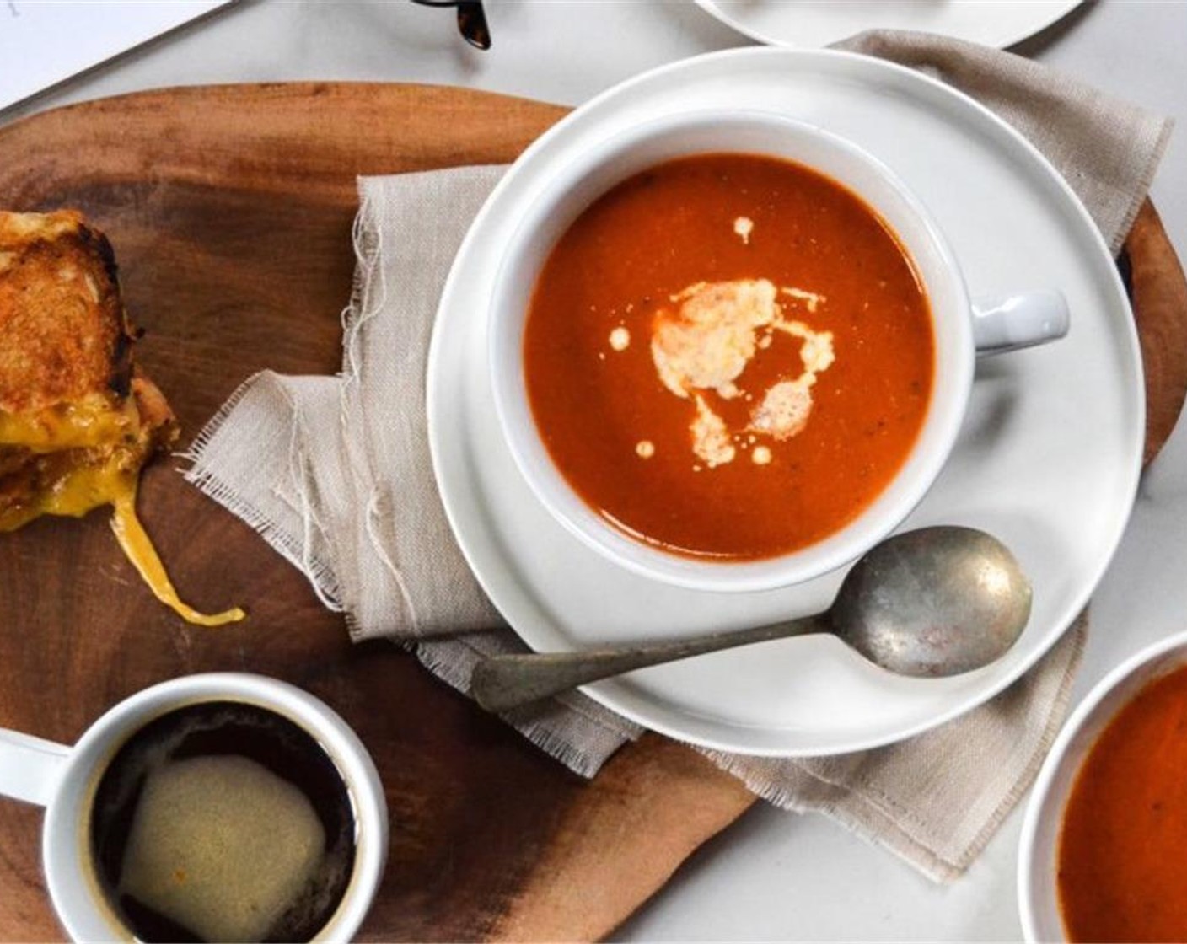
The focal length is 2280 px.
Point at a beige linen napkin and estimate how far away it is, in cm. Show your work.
Pixel: (421, 581)
Endpoints: (194, 459), (1084, 624)
Span in pixels = √((1084 − 194)² + (624 − 459)²) = 905 px
Actual span ≈ 29.9 cm
Depth = focal length × actual span / span in pixels = 2280 × 29.9 / 905 = 75.3 cm
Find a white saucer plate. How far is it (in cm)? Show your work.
Pixel: (991, 475)
Endpoints: (534, 647), (1087, 214)
Span in pixels = √((1087 − 534)² + (647 − 214)²) = 702 px
Actual span ≈ 22.1 cm
Depth = focal length × actual span / span in pixels = 2280 × 22.1 / 702 = 71.8 cm
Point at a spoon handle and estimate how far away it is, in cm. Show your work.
Pixel: (605, 664)
Endpoints: (470, 689), (826, 621)
Span in pixels = √((826 − 470)² + (689 − 621)²) = 362 px
Actual span ≈ 11.3 cm
Depth = focal length × actual span / span in pixels = 2280 × 11.3 / 362 = 71.2 cm
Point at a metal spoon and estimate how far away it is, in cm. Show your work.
Pixel: (870, 612)
Endpoints: (471, 688), (1027, 583)
Span in pixels = √((1027 − 471)² + (688 − 583)²) = 566 px
Actual span ≈ 17.6 cm
Depth = focal length × actual span / span in pixels = 2280 × 17.6 / 566 = 70.9 cm
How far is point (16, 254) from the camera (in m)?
0.752
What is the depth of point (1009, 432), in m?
0.718
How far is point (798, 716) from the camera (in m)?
0.731
